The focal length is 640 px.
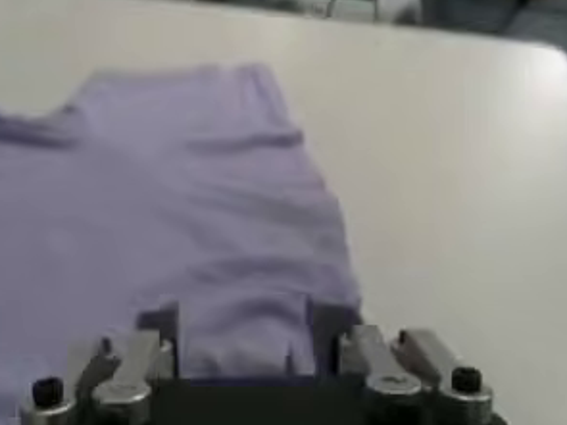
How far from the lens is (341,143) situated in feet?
1.558

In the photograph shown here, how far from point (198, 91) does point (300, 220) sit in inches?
7.41

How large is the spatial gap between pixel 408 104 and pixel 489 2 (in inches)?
115.30

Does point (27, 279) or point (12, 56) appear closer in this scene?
point (27, 279)

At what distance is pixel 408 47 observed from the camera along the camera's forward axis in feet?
2.063

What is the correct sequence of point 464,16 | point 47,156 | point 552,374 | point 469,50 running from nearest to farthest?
point 552,374, point 47,156, point 469,50, point 464,16

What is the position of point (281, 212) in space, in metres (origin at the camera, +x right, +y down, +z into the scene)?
(-0.002, 0.000, 0.390)

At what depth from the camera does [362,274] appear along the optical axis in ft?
1.178

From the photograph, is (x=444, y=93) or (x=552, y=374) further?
(x=444, y=93)

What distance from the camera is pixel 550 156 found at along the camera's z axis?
478 millimetres

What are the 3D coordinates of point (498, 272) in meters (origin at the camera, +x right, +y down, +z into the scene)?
(0.124, 0.035, 0.371)

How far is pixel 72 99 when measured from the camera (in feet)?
1.608

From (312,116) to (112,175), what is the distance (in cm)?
17.1

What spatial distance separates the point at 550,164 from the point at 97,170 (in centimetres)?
32.3

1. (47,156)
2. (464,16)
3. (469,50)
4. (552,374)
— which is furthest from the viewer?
(464,16)

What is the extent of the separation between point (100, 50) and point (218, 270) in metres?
0.323

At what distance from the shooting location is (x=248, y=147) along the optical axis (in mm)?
455

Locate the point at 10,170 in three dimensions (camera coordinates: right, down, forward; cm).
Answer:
(-18.1, -2.8, 41.2)

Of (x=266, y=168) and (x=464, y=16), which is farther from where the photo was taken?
(x=464, y=16)

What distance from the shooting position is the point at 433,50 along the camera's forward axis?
0.625 metres

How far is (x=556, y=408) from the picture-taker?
0.295 metres

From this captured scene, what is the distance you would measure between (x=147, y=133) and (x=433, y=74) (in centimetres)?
27.5

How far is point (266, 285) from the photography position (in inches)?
13.16
